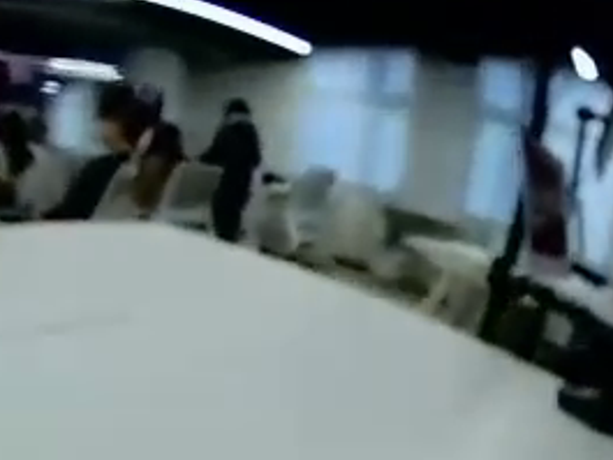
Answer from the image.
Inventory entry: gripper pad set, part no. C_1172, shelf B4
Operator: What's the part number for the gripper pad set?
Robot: The part number is C_1172.
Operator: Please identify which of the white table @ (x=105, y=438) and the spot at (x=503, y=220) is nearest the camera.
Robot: the white table @ (x=105, y=438)
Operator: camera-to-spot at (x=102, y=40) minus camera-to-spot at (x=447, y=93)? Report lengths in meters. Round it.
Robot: ~0.9 meters
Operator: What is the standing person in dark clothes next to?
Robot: A light-colored chair
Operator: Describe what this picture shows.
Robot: A blurry view across a white tabletop into a room with people, chairs, bright windows and ceiling lights.
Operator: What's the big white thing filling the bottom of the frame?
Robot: It's a white tabletop.
